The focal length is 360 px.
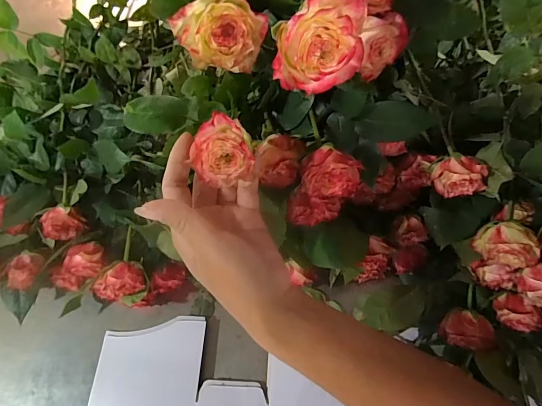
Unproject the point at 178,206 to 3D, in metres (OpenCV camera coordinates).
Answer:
(-0.056, 0.002, 0.221)

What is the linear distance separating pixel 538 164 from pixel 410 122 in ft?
0.422

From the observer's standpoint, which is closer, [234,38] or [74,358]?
[234,38]

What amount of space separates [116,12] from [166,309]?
1.579ft

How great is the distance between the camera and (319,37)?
0.645 feet

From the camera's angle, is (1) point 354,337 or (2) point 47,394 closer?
(1) point 354,337

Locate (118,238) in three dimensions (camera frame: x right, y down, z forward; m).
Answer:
(-0.176, 0.040, 0.426)

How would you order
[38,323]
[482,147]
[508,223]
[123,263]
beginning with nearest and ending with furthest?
[508,223], [482,147], [123,263], [38,323]

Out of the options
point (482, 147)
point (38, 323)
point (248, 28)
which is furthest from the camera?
point (38, 323)

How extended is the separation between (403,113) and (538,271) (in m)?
0.190

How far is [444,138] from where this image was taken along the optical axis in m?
0.353

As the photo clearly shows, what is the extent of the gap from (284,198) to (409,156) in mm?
136

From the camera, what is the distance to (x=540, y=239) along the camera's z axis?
317mm

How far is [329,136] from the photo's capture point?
0.335m

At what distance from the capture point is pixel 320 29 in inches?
7.63

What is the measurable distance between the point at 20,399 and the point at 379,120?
470mm

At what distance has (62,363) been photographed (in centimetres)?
41.6

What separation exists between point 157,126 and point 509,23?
0.337 metres

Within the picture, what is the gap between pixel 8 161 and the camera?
0.459 meters

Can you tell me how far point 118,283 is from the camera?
0.381 m

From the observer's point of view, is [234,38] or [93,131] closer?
[234,38]

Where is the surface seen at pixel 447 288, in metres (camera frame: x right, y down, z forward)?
(0.190, 0.092, 0.386)

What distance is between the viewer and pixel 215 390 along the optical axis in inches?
15.21
